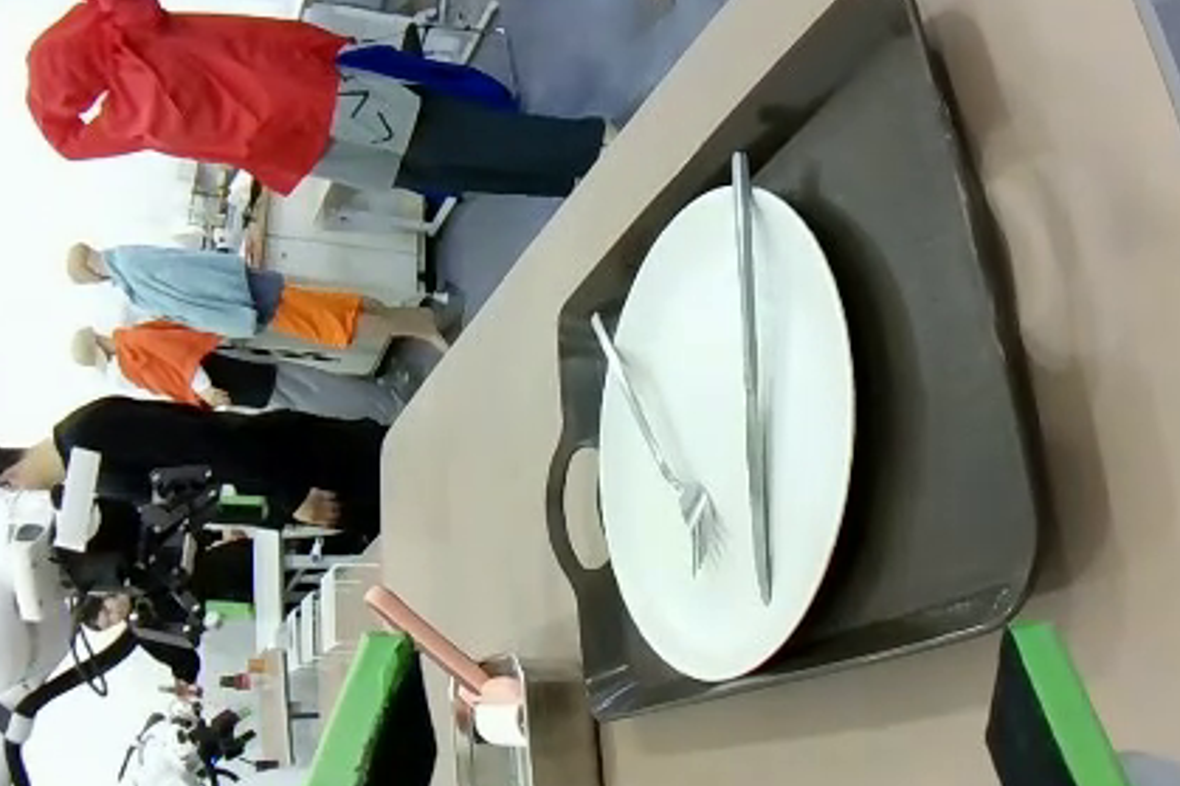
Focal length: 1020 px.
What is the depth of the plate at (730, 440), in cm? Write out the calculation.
Real size ≈ 25.2 cm
Opposite edges: (727, 190), (727, 677)
Apparent size = 677 − 190 = 487 px
Depth = focal length × real size / apparent size = 1020 × 25.2 / 487 = 52.8 cm
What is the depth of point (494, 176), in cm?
244.0
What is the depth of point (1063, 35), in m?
0.37
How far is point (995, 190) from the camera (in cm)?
40.1
